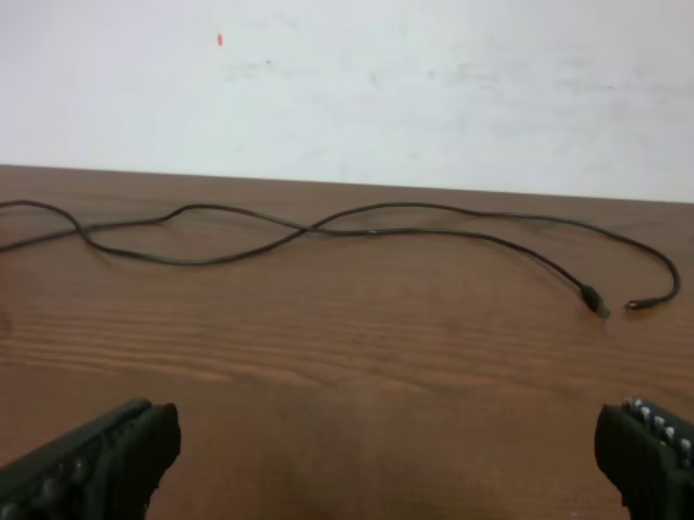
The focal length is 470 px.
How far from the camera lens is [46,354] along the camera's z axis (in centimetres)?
34.9

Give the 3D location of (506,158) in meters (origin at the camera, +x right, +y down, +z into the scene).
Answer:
(0.200, -0.127, 0.570)

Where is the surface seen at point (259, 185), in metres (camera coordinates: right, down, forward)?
(-0.108, -0.094, 0.606)

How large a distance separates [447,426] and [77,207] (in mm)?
474

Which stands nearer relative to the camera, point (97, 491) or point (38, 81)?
point (97, 491)

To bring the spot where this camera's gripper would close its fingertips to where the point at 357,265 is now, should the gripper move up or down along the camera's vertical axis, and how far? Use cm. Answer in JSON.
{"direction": "up", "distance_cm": 2.9}

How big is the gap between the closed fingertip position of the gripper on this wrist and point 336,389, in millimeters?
229

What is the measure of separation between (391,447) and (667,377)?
212mm

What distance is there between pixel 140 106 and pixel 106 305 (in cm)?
30.3

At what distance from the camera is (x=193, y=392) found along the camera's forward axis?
0.317 meters

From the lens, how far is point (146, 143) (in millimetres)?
618

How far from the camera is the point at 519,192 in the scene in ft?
1.940

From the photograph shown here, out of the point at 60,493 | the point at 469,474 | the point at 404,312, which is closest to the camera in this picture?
the point at 60,493

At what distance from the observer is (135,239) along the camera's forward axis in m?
0.490

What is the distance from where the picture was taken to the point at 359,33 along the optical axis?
0.521 meters

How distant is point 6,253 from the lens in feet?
1.528

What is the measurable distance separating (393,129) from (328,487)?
42.7 centimetres

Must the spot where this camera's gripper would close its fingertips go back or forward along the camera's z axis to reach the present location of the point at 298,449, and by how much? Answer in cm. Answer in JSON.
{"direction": "forward", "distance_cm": 18.2}

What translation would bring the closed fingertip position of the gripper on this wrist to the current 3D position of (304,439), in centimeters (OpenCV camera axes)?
(-3.3, 7.3, 18.8)

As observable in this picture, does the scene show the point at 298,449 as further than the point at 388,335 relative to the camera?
No

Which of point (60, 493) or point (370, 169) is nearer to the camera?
point (60, 493)

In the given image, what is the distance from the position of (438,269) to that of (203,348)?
0.219 metres

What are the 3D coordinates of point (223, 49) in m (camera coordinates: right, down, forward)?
(-0.139, -0.240, 0.549)

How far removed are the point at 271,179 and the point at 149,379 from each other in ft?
1.140

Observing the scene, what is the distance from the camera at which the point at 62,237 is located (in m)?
0.493

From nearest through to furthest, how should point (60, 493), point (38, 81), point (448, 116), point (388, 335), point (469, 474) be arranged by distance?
point (60, 493) → point (469, 474) → point (388, 335) → point (448, 116) → point (38, 81)

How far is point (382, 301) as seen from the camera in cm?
40.1
